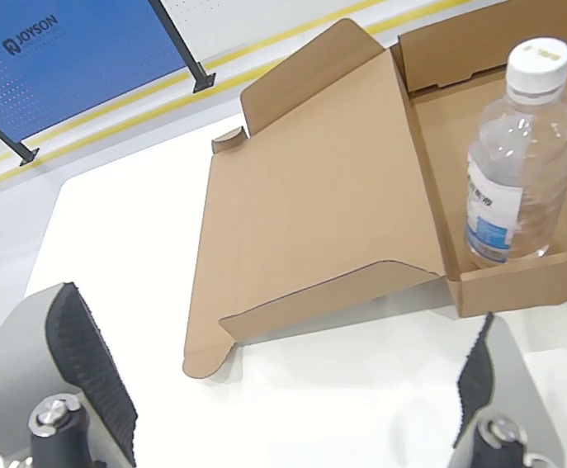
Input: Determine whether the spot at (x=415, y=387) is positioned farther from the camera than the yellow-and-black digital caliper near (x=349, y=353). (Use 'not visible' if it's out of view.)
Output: not visible
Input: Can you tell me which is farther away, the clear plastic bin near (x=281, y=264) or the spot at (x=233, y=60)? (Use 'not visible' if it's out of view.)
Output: not visible
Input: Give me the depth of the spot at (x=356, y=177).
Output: Estimated at 15.5 inches.
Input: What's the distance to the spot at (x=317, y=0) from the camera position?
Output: Roughly 89.9 inches.
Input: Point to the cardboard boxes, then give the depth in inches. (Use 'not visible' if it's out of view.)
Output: (x=308, y=190), 17.0 inches
